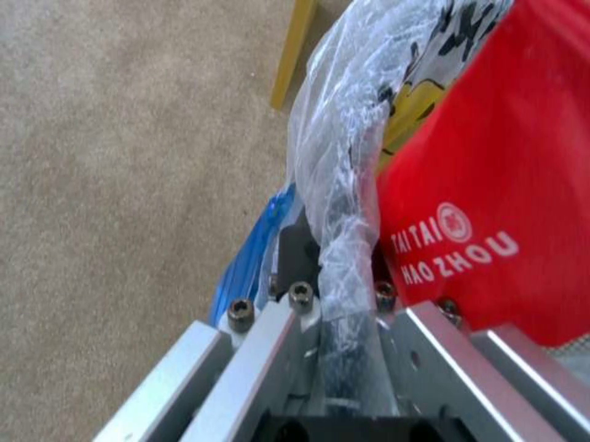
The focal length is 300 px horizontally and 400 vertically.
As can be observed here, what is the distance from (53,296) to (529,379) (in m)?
0.466

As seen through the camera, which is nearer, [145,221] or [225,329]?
[225,329]

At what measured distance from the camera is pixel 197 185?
497 millimetres

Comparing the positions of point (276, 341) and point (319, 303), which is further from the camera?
point (319, 303)

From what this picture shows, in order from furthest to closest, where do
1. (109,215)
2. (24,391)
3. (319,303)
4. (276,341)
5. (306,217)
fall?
(109,215)
(24,391)
(306,217)
(319,303)
(276,341)

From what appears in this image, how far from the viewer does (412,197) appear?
114 millimetres

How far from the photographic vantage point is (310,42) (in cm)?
77.3

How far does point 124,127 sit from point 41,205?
14.9cm

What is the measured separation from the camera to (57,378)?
13.42 inches

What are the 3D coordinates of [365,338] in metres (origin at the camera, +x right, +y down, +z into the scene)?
(0.022, 0.027, 0.093)

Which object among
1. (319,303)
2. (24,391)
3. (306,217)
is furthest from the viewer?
(24,391)

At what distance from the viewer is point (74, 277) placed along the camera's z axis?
387mm

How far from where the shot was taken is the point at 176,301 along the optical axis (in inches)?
16.31

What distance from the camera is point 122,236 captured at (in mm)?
426

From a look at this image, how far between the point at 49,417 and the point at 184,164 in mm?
305

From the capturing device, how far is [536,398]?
69mm

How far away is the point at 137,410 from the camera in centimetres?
6.4

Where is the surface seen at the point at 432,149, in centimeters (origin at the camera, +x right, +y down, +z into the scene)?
(4.9, -1.9, 10.7)

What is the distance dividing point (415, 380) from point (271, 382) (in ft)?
0.134

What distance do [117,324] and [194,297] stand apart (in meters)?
0.096

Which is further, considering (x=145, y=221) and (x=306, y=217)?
(x=145, y=221)

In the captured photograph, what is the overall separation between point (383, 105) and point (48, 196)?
0.486 m

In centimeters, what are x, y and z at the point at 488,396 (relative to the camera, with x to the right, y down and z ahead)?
(4.0, 2.7, 6.3)
